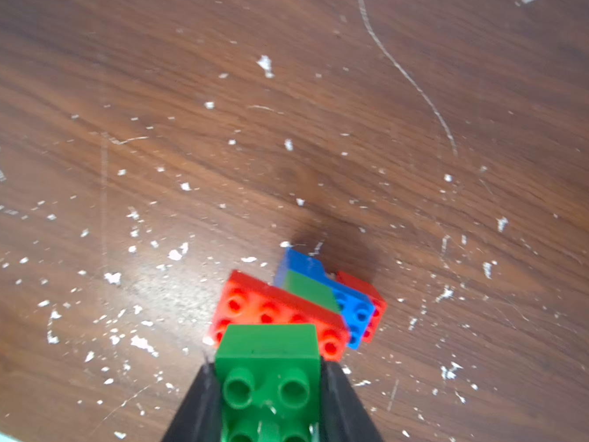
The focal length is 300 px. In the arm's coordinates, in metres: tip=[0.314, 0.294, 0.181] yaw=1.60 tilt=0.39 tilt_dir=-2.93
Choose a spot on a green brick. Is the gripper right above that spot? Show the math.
Green brick: at (268, 386)
Spot straight below the gripper: (263, 383)
Gap right in the picture: about 0.002 m
Gap up in the picture: about 0.006 m
Picture right, in the arm's axes = (cos(yaw), sin(yaw)) = (cos(1.60), sin(1.60)) = (-0.029, 1.000)
Picture up, in the arm's axes = (-sin(yaw), cos(yaw)) = (-1.000, -0.029)
Move = gap right * picture right + gap up * picture up = 0.002 * (-0.029, 1.000) + 0.006 * (-1.000, -0.029) = (-0.006, 0.002) m
New position = tip + move = (0.314, 0.294) + (-0.006, 0.002) = (0.308, 0.296) m
Length of the move = sqrt((-0.006)^2 + 0.002^2) = 0.006 m
Lined up (within 0.02 m)? 0.006 < 0.02, so yes
